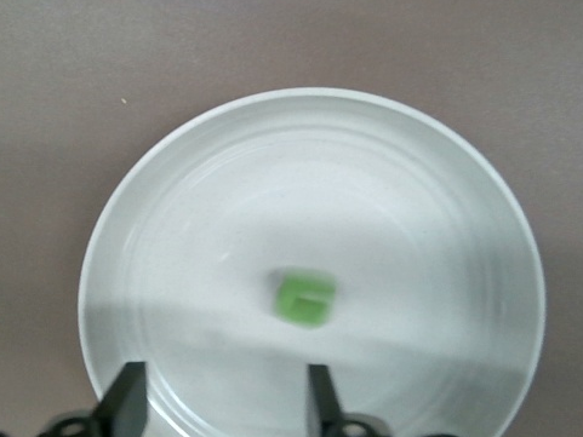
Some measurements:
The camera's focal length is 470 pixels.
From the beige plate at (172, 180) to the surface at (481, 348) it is 157 mm.
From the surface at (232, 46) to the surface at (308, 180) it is 68 mm.
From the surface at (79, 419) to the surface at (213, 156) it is 116 mm.
